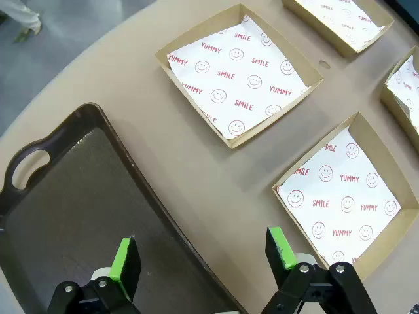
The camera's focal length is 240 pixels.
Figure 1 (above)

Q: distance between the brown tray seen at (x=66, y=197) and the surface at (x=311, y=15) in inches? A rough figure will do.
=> 15
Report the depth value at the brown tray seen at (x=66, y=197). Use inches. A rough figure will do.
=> 10
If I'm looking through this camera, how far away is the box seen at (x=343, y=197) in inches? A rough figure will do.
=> 9
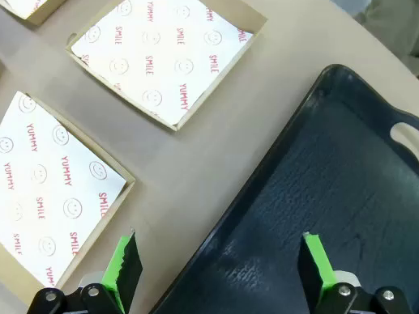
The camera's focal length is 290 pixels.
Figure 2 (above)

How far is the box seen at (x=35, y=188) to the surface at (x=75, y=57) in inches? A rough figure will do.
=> 5
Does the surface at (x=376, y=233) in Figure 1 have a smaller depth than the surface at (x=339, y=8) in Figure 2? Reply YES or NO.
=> YES
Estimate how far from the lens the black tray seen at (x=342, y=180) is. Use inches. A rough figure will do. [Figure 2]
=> 10
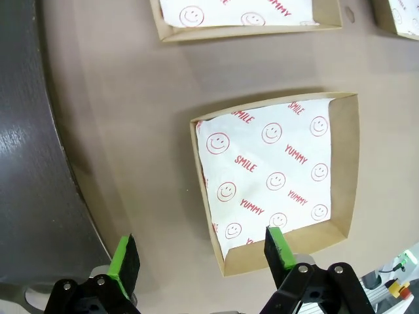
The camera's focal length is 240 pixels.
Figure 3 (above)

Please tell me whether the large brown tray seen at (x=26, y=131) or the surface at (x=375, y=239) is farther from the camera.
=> surface at (x=375, y=239)
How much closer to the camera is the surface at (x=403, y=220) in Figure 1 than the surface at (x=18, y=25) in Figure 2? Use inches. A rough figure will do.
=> 2
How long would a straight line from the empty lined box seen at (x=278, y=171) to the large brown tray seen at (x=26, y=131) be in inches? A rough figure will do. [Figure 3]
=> 9
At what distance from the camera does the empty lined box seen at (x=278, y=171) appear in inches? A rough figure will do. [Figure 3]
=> 8
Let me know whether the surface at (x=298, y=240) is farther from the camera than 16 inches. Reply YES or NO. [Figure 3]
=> NO
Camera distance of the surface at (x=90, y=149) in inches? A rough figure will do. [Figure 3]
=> 7
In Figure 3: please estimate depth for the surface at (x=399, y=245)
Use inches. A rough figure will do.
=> 11
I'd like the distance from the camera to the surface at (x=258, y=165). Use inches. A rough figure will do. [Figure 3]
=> 8
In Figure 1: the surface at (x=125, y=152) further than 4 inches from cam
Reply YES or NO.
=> YES
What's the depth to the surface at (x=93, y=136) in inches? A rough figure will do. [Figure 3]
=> 7
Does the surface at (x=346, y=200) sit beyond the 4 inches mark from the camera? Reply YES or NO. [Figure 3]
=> YES
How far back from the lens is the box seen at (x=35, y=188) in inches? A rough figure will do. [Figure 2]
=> 9
